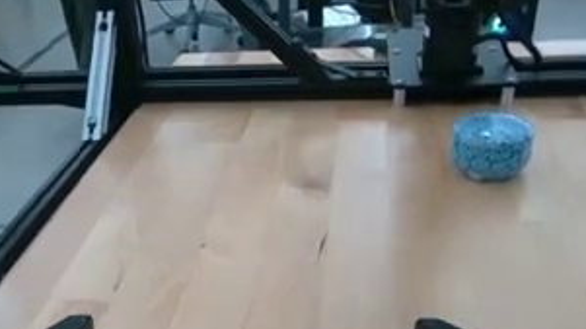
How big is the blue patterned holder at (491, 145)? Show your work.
Physical span: about 5.7 cm
Edge pixels: (492, 113), (492, 180)
Span in the image = 180 - 113 = 67 px
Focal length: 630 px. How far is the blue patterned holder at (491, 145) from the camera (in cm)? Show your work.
Depth = focal length * physical span / span in the image = 630 * 5.7 / 67 = 53.6 cm
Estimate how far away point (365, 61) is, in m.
0.720
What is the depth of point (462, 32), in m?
0.639
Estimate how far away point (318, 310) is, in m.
0.398
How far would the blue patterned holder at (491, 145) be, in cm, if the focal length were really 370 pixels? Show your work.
Depth = focal length * physical span / span in the image = 370 * 5.7 / 67 = 31.5 cm
